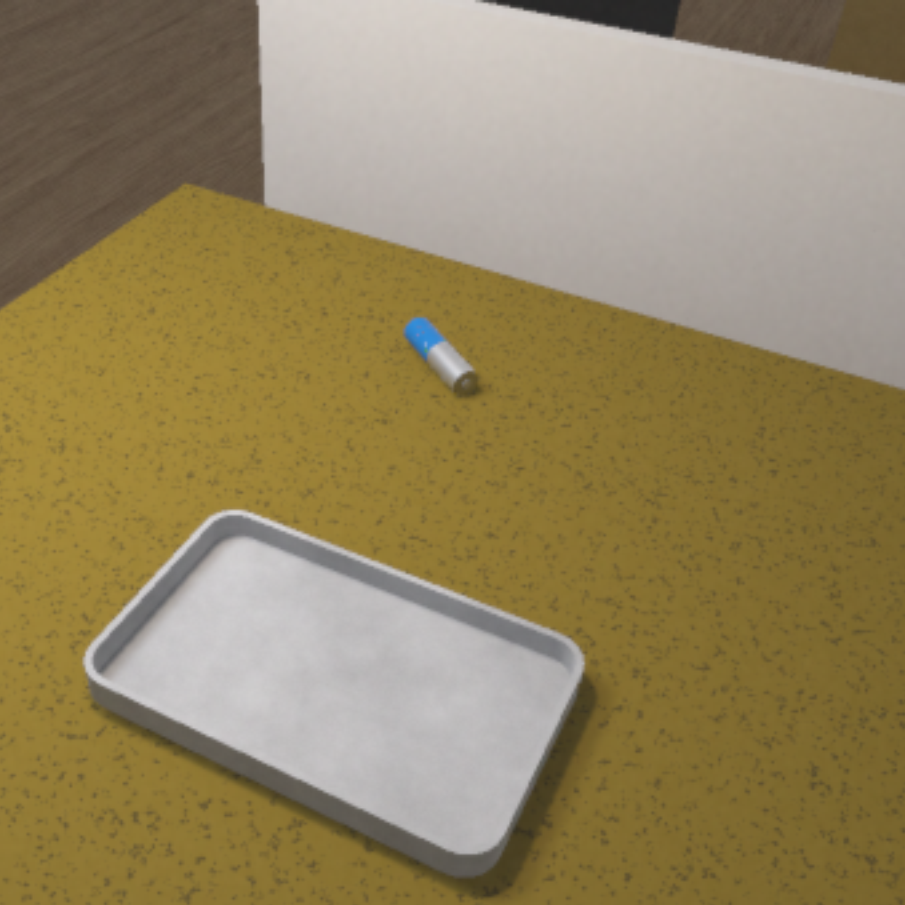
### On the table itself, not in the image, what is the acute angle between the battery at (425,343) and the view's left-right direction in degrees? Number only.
61

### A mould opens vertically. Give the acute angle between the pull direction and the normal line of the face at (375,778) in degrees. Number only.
0

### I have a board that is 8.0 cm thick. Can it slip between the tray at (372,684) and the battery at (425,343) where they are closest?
Yes.

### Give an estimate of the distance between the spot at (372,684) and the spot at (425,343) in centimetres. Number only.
26.3

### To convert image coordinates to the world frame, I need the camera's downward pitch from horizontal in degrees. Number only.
40

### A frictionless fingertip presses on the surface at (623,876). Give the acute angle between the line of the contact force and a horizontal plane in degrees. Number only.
90

